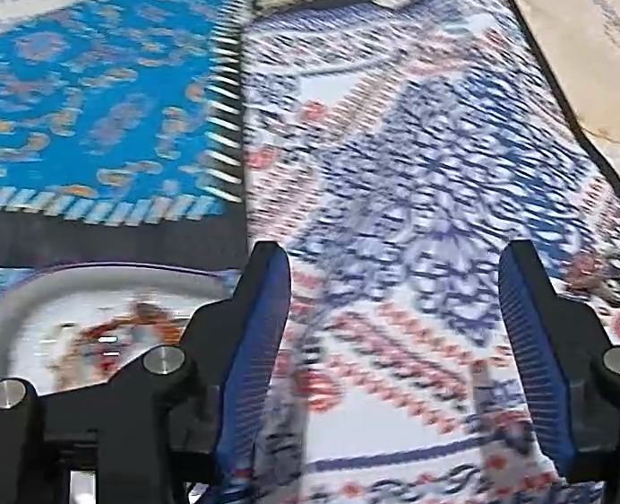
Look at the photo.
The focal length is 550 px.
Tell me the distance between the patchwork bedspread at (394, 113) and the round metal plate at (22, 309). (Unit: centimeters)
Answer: 19.2 cm.
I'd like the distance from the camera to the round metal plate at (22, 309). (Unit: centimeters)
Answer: 19.5 cm.
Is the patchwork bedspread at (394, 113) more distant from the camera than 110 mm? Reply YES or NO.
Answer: YES.
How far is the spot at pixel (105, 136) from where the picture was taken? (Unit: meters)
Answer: 0.273 m.
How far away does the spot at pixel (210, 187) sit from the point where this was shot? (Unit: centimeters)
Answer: 26.0 cm.
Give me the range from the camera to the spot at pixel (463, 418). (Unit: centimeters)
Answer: 15.9 cm.
